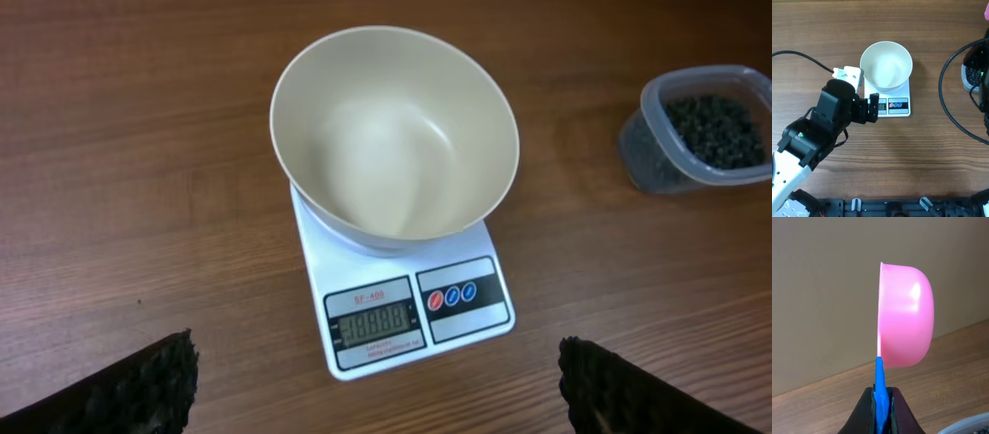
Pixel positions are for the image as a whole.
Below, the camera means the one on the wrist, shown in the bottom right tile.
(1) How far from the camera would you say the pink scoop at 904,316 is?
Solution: 4.4 inches
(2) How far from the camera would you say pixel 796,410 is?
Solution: 22.1 inches
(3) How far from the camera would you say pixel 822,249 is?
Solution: 16.4 inches
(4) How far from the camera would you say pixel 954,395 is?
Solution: 18.7 inches
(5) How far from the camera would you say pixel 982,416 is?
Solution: 13.9 inches
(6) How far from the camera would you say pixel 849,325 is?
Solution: 21.1 inches
